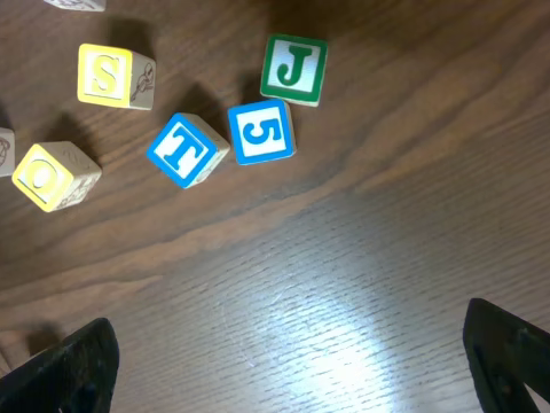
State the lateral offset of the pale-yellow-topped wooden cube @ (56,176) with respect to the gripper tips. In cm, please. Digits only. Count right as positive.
-12.7
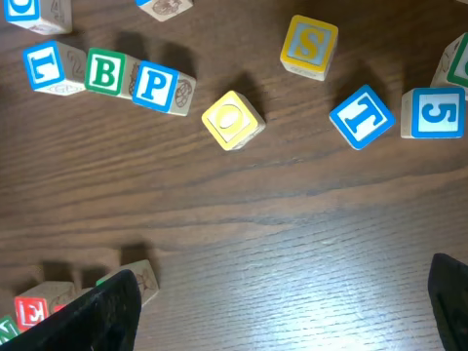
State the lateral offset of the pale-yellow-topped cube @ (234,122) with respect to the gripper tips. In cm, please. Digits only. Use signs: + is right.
-2.7
